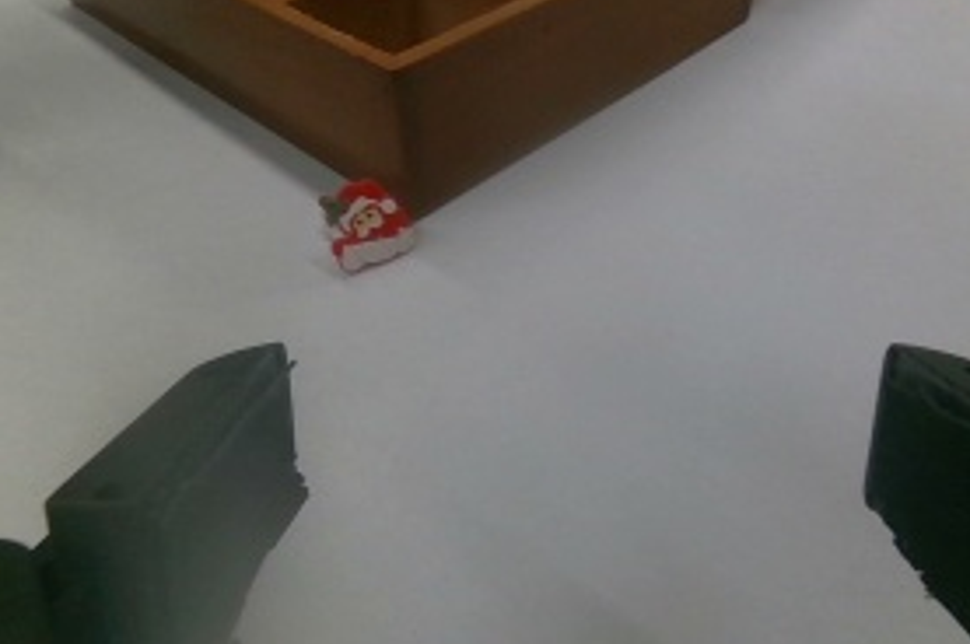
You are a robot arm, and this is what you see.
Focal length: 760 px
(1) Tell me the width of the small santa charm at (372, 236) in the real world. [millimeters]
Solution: Around 21 mm across.
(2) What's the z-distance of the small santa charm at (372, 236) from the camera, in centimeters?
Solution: About 22.1 cm from the camera.
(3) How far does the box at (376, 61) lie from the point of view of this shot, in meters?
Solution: Depth: 0.205 m.
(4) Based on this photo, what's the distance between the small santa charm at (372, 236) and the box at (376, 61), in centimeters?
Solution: Around 4.8 cm.
